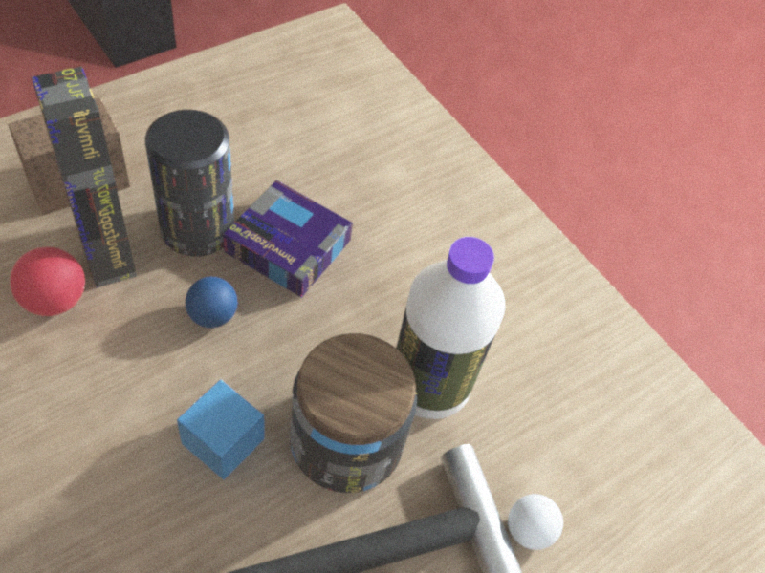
Let me know whether the bottle located at (450, 327) is farther from the camera than 100 centimeters.
no

The ball located at (210, 302) closer than 40 centimeters to the lens?
no

Find the distance between the box located at (86, 172) and the camera.
61.3 centimeters

How far off is the spot at pixel (676, 194) from whoever took this picture?
183.5 centimeters

From the camera, how far is the spot at pixel (117, 395)?
67.0 centimeters

